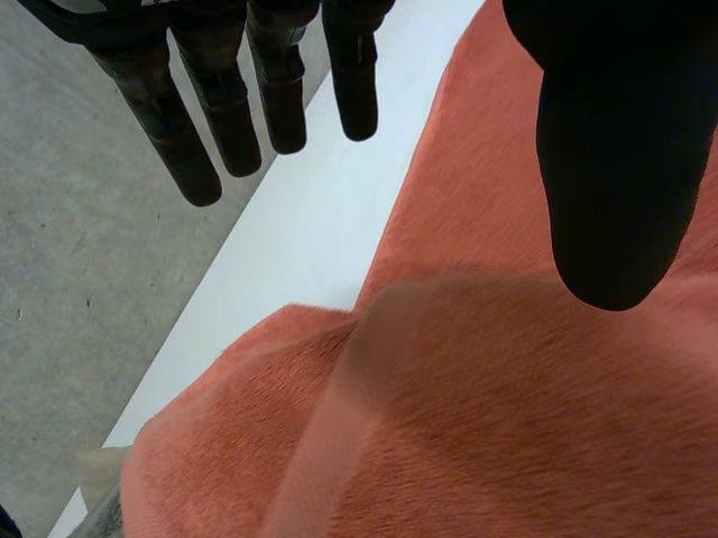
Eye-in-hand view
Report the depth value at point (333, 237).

From where the picture was taken, point (333, 237) is about 15.0 in away.

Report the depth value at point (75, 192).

From where the picture was taken, point (75, 192) is about 19.5 in away.

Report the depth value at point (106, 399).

From where the picture was taken, point (106, 399) is about 20.7 in away.

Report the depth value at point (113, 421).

From where the picture was taken, point (113, 421) is about 21.0 in away.

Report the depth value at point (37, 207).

From where the picture was taken, point (37, 207) is about 18.7 in away.

